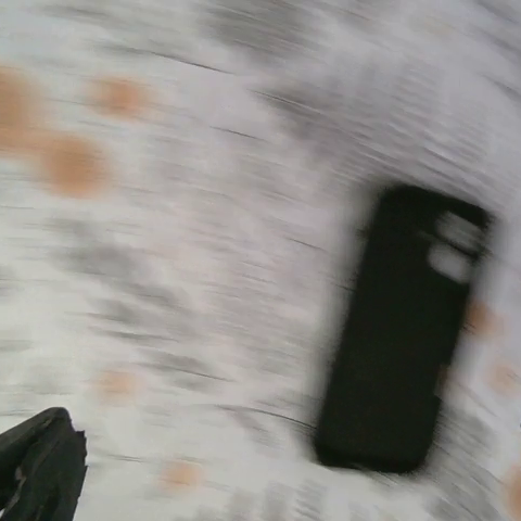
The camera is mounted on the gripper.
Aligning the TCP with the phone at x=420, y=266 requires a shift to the right.
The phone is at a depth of 25 cm.
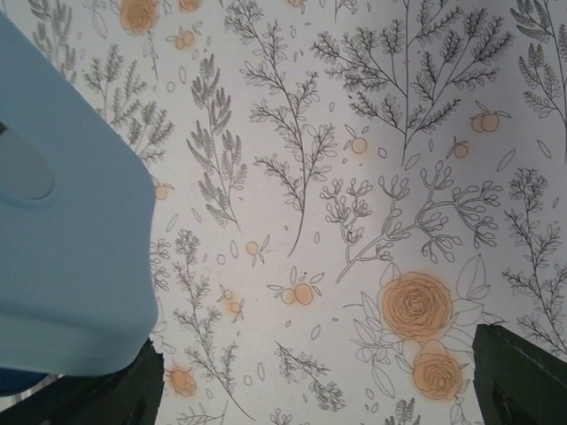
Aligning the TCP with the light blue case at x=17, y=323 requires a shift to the left.
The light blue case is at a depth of 6 cm.
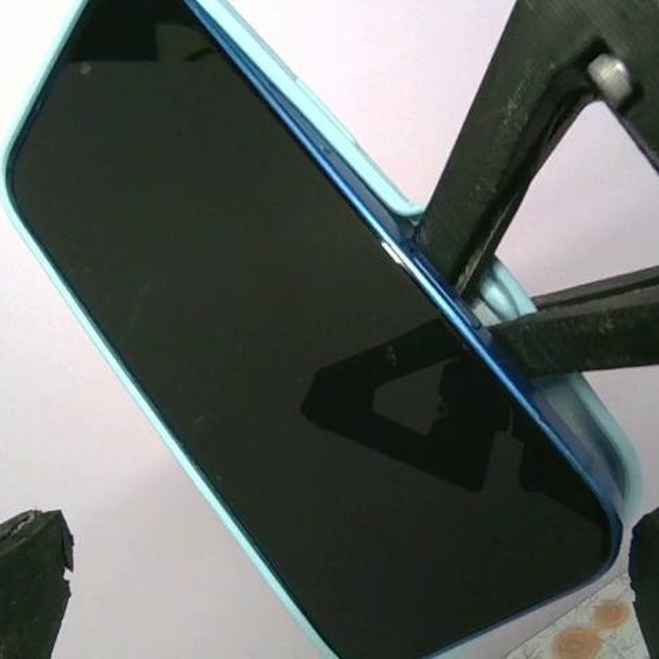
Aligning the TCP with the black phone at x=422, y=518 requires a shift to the right.
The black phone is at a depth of 11 cm.
